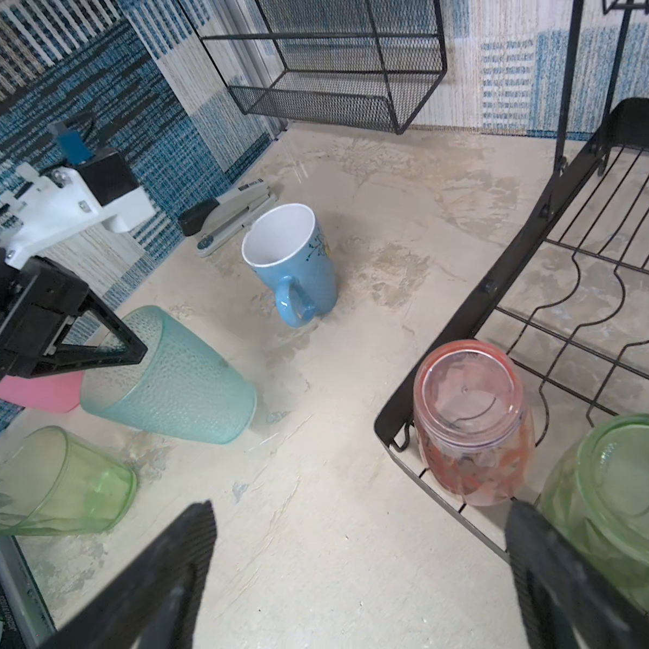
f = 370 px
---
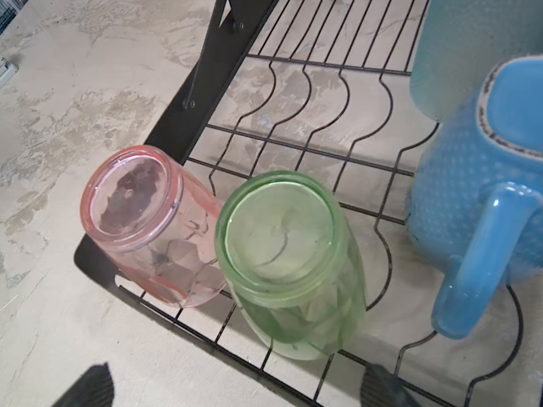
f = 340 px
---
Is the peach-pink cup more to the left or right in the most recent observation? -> left
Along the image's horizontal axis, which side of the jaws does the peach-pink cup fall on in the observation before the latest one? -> right
